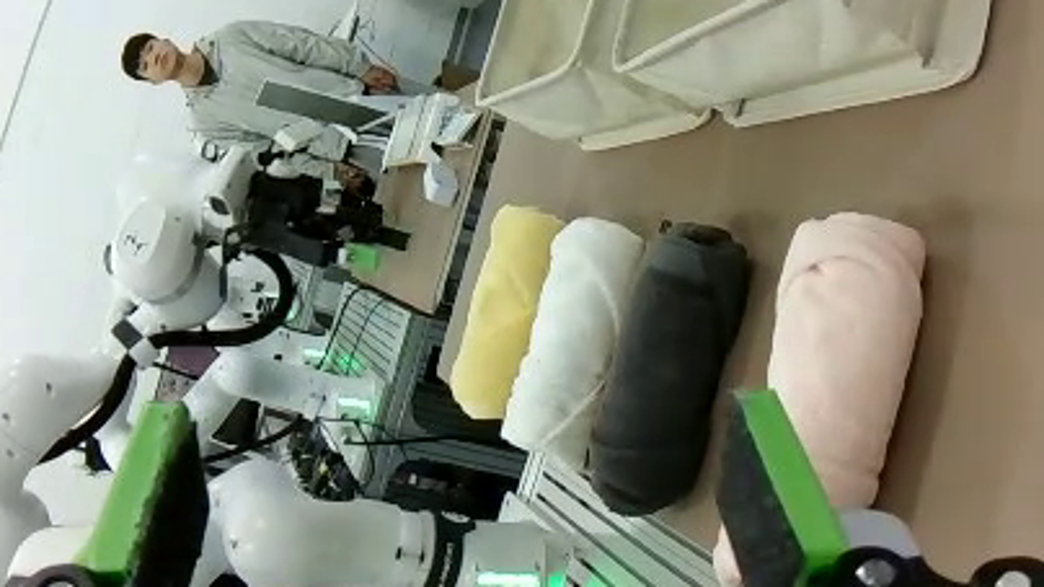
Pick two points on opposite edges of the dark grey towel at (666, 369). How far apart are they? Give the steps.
Physical size ≈ 7.6 cm
Edges: (616, 355), (718, 384)
Apparent size = sqrt((718 - 616)^2 + (384 - 355)^2) = 106 px
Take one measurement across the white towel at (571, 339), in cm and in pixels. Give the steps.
Physical size ≈ 20.0 cm
Edges: (542, 447), (604, 220)
Apparent size = sqrt((604 - 542)^2 + (447 - 220)^2) = 235 px
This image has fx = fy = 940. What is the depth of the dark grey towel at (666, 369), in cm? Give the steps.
Distance from the camera = focal length * physical size / apparent size = 940 * 7.6 / 106 = 67.4 cm
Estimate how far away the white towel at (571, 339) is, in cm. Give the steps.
Distance from the camera = focal length * physical size / apparent size = 940 * 20.0 / 235 = 80.0 cm
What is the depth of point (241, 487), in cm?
99.8
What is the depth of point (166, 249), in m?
0.980
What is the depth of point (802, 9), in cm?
49.9
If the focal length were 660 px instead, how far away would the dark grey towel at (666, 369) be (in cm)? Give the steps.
Distance from the camera = focal length * physical size / apparent size = 660 * 7.6 / 106 = 47.3 cm
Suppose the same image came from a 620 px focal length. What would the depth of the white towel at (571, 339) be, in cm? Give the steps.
Distance from the camera = focal length * physical size / apparent size = 620 * 20.0 / 235 = 52.8 cm
